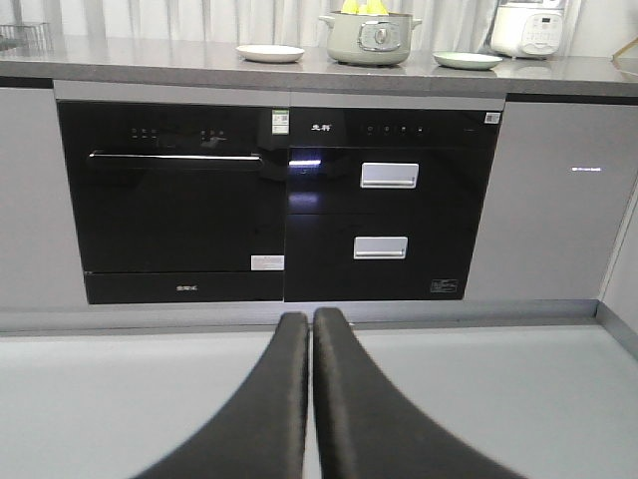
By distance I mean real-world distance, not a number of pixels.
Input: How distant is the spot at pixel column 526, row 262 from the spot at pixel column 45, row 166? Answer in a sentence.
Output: The direct distance between the spot at pixel column 45, row 166 and the spot at pixel column 526, row 262 works out to 1.44 m.
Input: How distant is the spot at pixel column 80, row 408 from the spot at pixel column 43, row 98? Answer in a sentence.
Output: The direct distance between the spot at pixel column 43, row 98 and the spot at pixel column 80, row 408 works out to 0.78 m.
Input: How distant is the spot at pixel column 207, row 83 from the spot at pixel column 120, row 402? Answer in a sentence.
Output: The direct distance between the spot at pixel column 120, row 402 and the spot at pixel column 207, row 83 works out to 0.85 m.
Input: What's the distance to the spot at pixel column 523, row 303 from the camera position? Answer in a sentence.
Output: From the lens, the spot at pixel column 523, row 303 is about 1.65 m away.
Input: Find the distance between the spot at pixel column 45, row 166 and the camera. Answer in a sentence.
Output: The spot at pixel column 45, row 166 sits 1.30 m from the camera.
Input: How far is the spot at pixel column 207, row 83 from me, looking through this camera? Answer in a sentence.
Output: The z-distance from the camera to the spot at pixel column 207, row 83 is 1.25 m.
